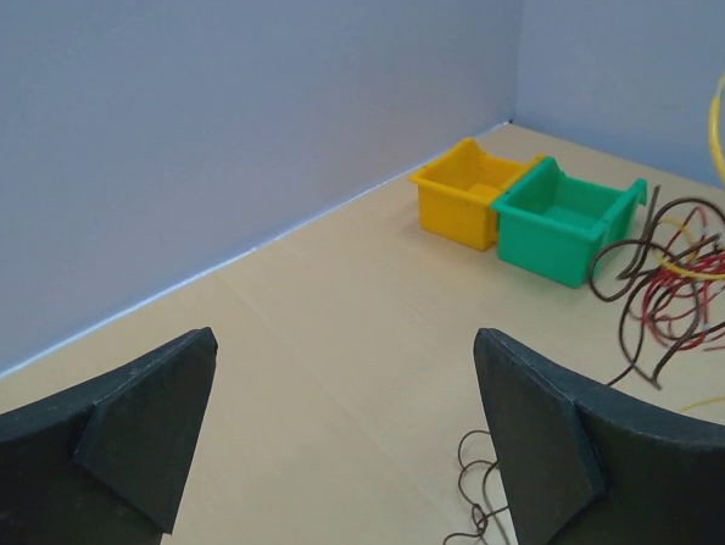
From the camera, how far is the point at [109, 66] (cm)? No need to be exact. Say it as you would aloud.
Forty-seven centimetres.
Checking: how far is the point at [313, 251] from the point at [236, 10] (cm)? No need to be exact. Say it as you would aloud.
Twenty-nine centimetres.
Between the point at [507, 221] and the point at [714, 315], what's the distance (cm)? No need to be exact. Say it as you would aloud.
Twenty-three centimetres.
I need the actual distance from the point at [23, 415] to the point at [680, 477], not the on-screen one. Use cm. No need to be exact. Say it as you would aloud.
Ten centimetres.
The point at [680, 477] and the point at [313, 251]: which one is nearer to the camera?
The point at [680, 477].
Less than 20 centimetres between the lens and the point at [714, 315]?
No.
